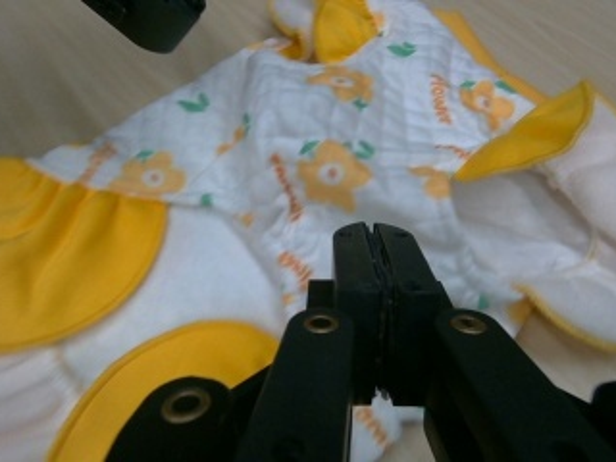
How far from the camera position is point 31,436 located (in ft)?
0.518

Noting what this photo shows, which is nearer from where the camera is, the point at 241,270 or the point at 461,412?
the point at 461,412

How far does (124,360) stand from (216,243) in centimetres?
5.9

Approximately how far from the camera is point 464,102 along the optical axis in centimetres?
19.1

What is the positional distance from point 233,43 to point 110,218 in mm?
126

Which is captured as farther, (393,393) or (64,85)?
(64,85)

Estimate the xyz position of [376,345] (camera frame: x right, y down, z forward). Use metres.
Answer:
(0.013, 0.021, 0.076)

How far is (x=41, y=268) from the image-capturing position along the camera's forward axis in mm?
175

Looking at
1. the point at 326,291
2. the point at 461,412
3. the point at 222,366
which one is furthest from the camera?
the point at 222,366

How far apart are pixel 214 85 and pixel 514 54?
17.1 centimetres

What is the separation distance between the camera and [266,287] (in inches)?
6.97

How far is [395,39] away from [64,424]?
217 mm

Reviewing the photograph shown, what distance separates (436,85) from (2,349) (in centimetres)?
21.1

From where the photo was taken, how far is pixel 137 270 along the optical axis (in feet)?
0.589

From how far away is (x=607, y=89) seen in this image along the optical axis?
22.2 cm

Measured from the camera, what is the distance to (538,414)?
48 mm

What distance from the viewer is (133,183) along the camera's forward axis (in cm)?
19.5

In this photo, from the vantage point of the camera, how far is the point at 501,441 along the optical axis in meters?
0.046

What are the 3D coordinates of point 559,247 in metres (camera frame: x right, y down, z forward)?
(0.099, 0.007, 0.159)

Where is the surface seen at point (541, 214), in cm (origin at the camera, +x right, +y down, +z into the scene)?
(9.6, -0.7, 16.6)

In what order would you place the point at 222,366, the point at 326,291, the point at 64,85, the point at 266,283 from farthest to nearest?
the point at 64,85 → the point at 266,283 → the point at 222,366 → the point at 326,291

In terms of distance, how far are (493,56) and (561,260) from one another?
0.450 feet

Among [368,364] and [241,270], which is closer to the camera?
[368,364]
